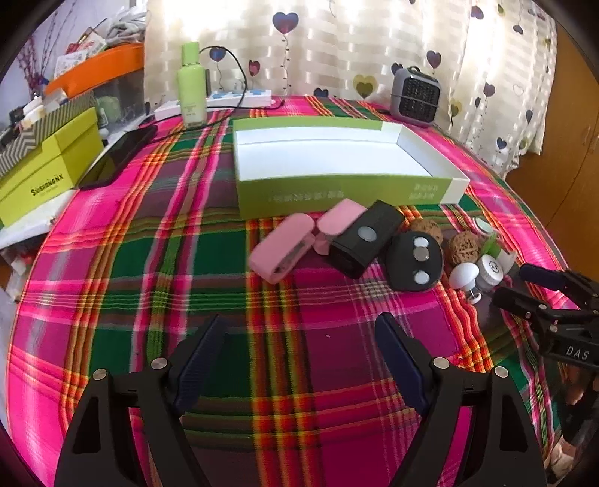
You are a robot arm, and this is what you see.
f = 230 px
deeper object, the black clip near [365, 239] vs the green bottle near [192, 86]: green bottle
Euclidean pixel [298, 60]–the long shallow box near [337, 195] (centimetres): 50.6
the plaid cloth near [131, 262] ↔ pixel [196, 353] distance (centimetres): 11.2
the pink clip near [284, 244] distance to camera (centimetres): 13.3
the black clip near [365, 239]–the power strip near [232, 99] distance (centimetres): 40.9
